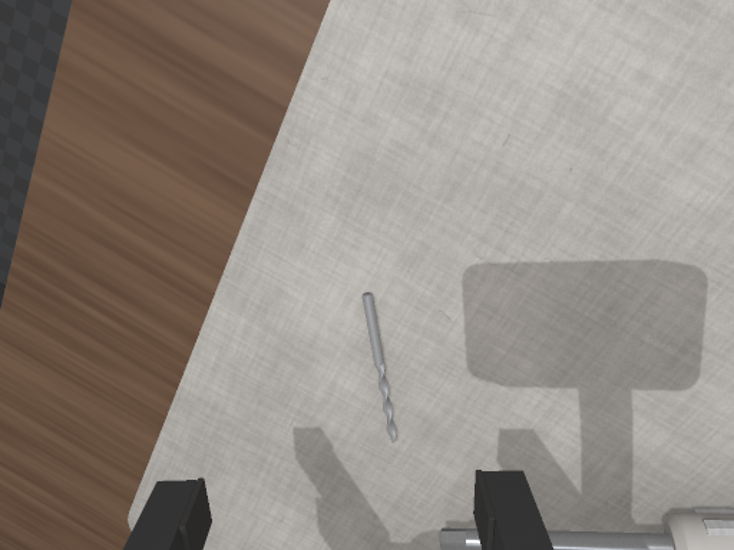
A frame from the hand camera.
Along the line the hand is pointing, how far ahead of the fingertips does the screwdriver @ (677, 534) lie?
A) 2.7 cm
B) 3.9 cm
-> A
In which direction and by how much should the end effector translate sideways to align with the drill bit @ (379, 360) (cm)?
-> right by 1.1 cm
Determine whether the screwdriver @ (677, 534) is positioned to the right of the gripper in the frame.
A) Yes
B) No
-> A
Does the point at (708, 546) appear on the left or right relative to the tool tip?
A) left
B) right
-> B
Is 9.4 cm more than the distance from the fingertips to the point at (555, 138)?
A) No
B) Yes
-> A
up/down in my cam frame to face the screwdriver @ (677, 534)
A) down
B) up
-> A
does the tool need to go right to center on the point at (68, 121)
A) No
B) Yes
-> A
